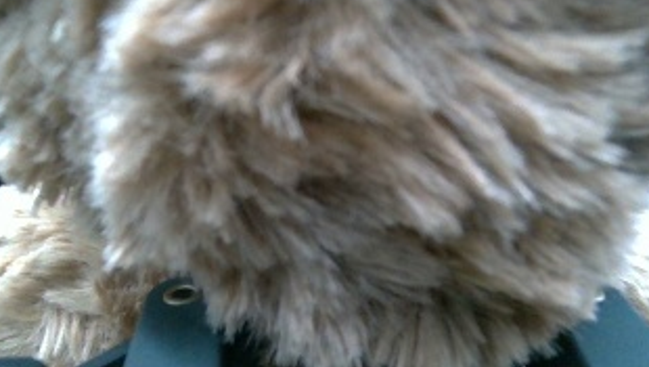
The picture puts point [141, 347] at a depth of 6 cm.
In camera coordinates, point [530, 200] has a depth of 5 cm.
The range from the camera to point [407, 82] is 5 cm.
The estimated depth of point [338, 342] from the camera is 6 cm.
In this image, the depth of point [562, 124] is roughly 5 cm.
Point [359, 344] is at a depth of 6 cm.
